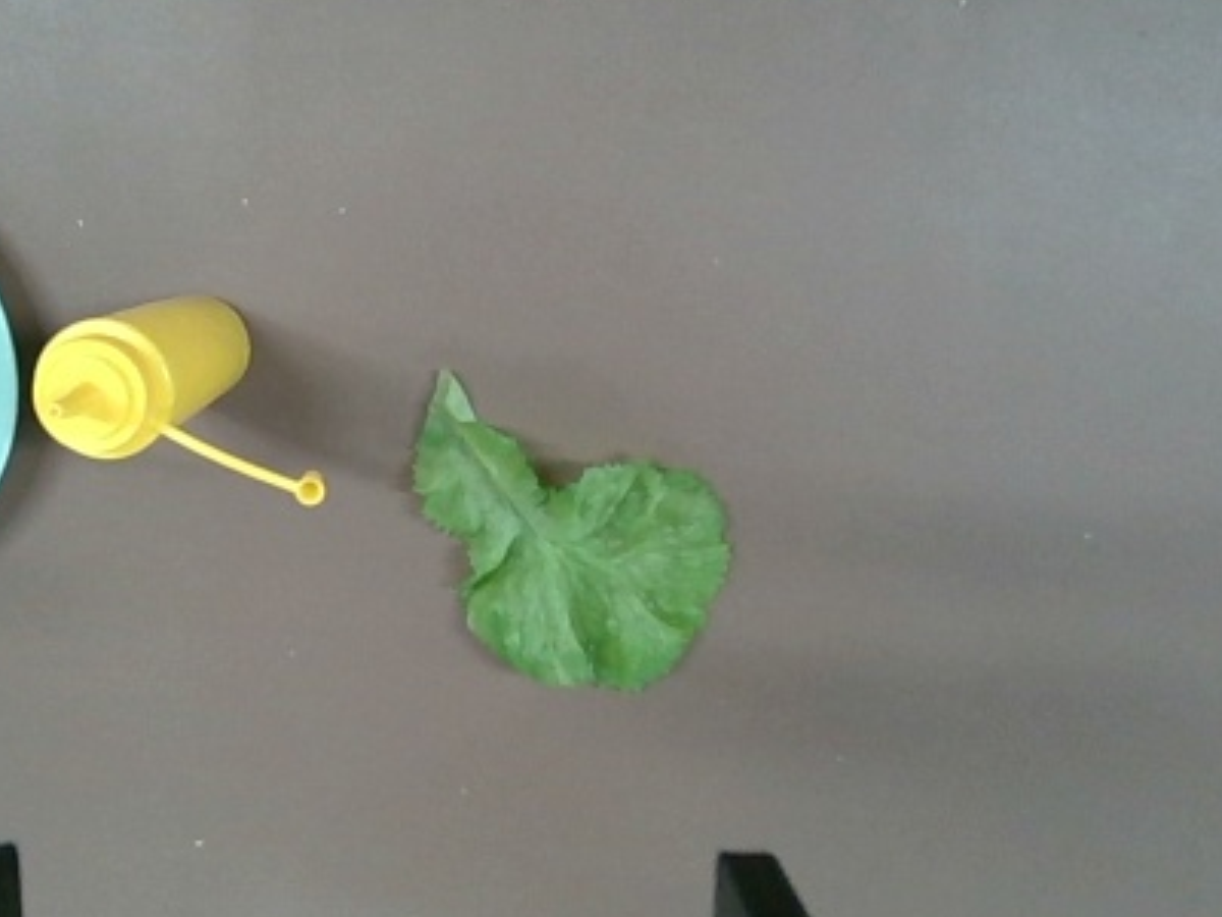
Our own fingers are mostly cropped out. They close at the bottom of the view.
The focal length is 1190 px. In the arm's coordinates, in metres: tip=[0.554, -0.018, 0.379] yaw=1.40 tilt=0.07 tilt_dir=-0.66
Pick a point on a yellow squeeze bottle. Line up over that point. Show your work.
Yellow squeeze bottle: at (126, 374)
Going straight down, the gripper lands at: (452, 433)
Offset right in the image ≈ -0.102 m
Offset up in the image ≈ 0.044 m
Image right, in the arm's axes = (cos(yaw), sin(yaw)) = (cos(1.40), sin(1.40)) = (0.170, 0.985)
Image up, in the arm's axes = (-sin(yaw), cos(yaw)) = (-0.985, 0.170)
Move = offset right × image right + offset up × image up = -0.102 × (0.170, 0.985) + 0.044 × (-0.985, 0.170) = (-0.061, -0.093) m
Goal = tip + move = (0.554, -0.018) + (-0.061, -0.093) = (0.493, -0.111) m
Distance to move = √((-0.061)² + (-0.093)²) = 0.111 m
Lined up already (within 0.02 m)? 0.111 ≥ 0.02, so no
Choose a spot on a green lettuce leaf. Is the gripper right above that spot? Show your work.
Green lettuce leaf: at (594, 573)
Going straight down, the gripper lands at: (452, 433)
Offset right in the image ≈ 0.064 m
Offset up in the image ≈ -0.065 m
Image right, in the arm's axes = (cos(yaw), sin(yaw)) = (cos(1.40), sin(1.40)) = (0.170, 0.985)
Image up, in the arm's axes = (-sin(yaw), cos(yaw)) = (-0.985, 0.170)
Move = offset right × image right + offset up × image up = 0.064 × (0.170, 0.985) + (-0.065) × (-0.985, 0.170) = (0.075, 0.052) m
Goal = tip + move = (0.554, -0.018) + (0.075, 0.052) = (0.629, 0.034) m
Distance to move = √(0.075² + 0.052²) = 0.091 m
Lined up (within 0.02 m)? 0.091 ≥ 0.02, so no
